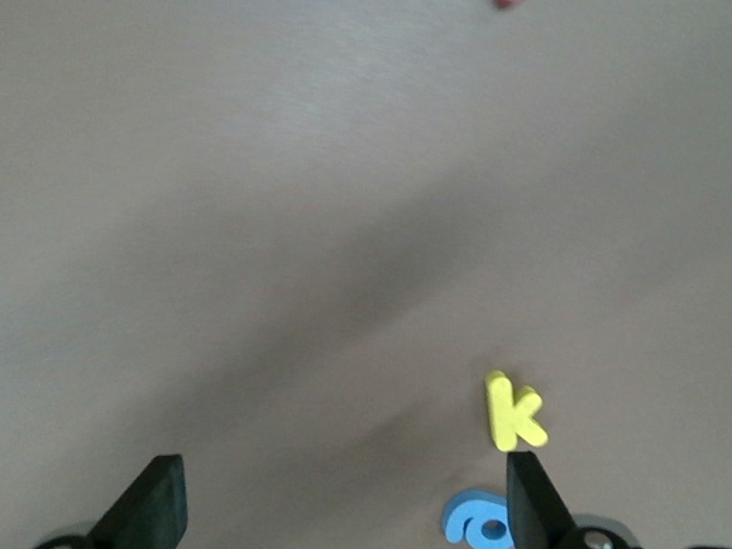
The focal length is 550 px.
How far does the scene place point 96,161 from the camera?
7.88 inches

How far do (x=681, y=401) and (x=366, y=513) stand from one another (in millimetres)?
147

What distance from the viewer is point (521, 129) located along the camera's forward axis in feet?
0.677

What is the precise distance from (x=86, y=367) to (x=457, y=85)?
0.589 feet

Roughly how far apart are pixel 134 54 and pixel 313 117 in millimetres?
67

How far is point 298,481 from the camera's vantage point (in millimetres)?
232

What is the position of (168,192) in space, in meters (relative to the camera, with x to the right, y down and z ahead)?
(-0.073, -0.030, 0.204)

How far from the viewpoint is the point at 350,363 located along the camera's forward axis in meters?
0.222

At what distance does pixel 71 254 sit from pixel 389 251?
0.120m

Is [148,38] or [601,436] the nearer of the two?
[148,38]

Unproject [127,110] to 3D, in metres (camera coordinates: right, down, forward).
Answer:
(-0.086, -0.059, 0.197)

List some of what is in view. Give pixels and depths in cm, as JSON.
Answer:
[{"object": "blue letter", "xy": [480, 522], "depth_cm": 23.5}, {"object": "yellow letter", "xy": [514, 412], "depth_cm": 22.4}]

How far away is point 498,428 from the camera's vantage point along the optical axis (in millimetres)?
225

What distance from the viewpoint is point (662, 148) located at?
0.211 metres

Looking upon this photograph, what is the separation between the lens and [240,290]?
21.3cm

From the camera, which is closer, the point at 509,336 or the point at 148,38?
the point at 148,38

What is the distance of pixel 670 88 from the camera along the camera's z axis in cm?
20.7
